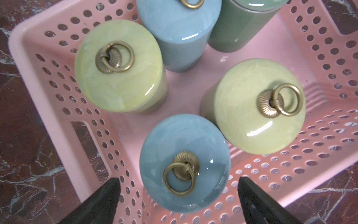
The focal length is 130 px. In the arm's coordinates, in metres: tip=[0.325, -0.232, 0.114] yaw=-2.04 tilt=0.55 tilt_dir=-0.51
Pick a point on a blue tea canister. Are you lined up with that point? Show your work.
Blue tea canister: pixel (184, 163)
Where the gripper would land: (178, 181)
Gap right in the image: about 0.005 m
Gap up in the image: about 0.013 m
Image right, in the arm's axes = (cos(yaw), sin(yaw)) = (cos(-2.04), sin(-2.04)) = (-0.452, -0.892)
Image up, in the arm's axes = (-sin(yaw), cos(yaw)) = (0.892, -0.452)
Move = gap right * image right + gap up * image up = 0.005 * (-0.452, -0.892) + 0.013 * (0.892, -0.452) = (0.009, -0.010) m
Goal = tip + move = (0.325, -0.232) + (0.009, -0.010) = (0.334, -0.242) m
Distance to move = sqrt(0.009^2 + (-0.010)^2) = 0.013 m
Lined up (within 0.02 m)? 0.013 < 0.02, so yes
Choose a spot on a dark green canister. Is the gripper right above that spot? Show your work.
Dark green canister: pixel (242, 23)
Where the gripper would land: (178, 181)
Gap right in the image: about 0.070 m
Gap up in the image: about 0.142 m
Image right, in the arm's axes = (cos(yaw), sin(yaw)) = (cos(-2.04), sin(-2.04)) = (-0.452, -0.892)
Image up, in the arm's axes = (-sin(yaw), cos(yaw)) = (0.892, -0.452)
Move = gap right * image right + gap up * image up = 0.070 * (-0.452, -0.892) + 0.142 * (0.892, -0.452) = (0.095, -0.127) m
Goal = tip + move = (0.325, -0.232) + (0.095, -0.127) = (0.420, -0.359) m
Distance to move = sqrt(0.095^2 + (-0.127)^2) = 0.159 m
Lined up (within 0.02 m)? 0.159 >= 0.02, so no
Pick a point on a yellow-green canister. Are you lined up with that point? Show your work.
Yellow-green canister: pixel (259, 106)
Where the gripper would land: (178, 181)
Gap right in the image: about 0.065 m
Gap up in the image: about 0.053 m
Image right, in the arm's axes = (cos(yaw), sin(yaw)) = (cos(-2.04), sin(-2.04)) = (-0.452, -0.892)
Image up, in the arm's axes = (-sin(yaw), cos(yaw)) = (0.892, -0.452)
Move = gap right * image right + gap up * image up = 0.065 * (-0.452, -0.892) + 0.053 * (0.892, -0.452) = (0.018, -0.082) m
Goal = tip + move = (0.325, -0.232) + (0.018, -0.082) = (0.343, -0.314) m
Distance to move = sqrt(0.018^2 + (-0.082)^2) = 0.084 m
Lined up (within 0.02 m)? 0.084 >= 0.02, so no
